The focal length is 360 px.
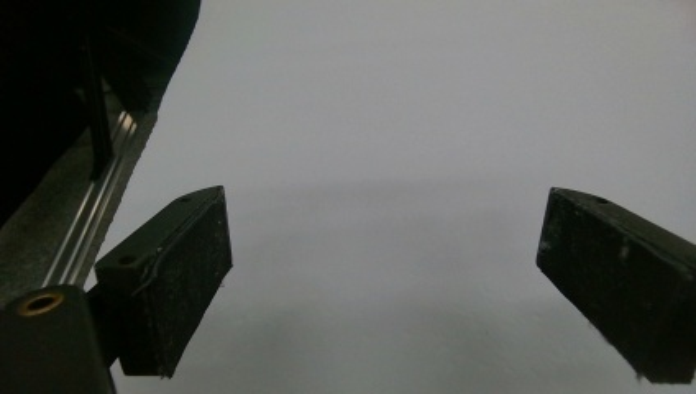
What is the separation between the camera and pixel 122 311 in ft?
0.206

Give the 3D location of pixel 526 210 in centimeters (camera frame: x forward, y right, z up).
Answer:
(15.1, 7.6, -0.6)

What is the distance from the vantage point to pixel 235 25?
268 mm

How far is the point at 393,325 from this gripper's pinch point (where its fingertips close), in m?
0.041

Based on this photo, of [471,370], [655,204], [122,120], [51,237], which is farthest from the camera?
[122,120]

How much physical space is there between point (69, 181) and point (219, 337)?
1.375 meters

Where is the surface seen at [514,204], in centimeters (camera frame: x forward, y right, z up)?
(15.4, 7.2, -0.3)

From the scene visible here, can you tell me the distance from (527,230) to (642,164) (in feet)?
0.225

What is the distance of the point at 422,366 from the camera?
11.8 centimetres

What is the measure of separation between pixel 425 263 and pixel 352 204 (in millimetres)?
42

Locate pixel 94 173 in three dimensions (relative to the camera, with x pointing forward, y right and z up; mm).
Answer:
(1181, -848, 81)

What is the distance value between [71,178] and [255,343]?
139.4cm

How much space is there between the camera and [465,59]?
0.220m

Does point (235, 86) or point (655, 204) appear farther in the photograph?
point (235, 86)

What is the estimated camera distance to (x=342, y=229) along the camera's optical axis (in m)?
0.153

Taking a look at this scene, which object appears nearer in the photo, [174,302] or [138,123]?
[174,302]

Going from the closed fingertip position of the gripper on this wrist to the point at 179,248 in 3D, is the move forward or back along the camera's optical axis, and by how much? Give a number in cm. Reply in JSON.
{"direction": "back", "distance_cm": 4.1}

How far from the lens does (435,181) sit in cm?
16.5

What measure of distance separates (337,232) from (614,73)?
18.5 centimetres

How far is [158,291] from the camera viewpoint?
0.213 feet

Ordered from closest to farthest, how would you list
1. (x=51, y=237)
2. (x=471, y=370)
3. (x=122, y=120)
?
(x=471, y=370)
(x=51, y=237)
(x=122, y=120)

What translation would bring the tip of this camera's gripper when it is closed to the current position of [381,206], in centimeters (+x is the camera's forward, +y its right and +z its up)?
(4.5, 0.5, 0.4)

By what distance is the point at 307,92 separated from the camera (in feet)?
0.695

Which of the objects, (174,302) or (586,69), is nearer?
(174,302)

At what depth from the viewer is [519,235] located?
0.144 meters

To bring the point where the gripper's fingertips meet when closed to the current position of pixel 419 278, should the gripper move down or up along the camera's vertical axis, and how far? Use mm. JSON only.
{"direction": "down", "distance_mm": 24}

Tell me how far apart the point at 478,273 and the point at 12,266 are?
4.411 feet
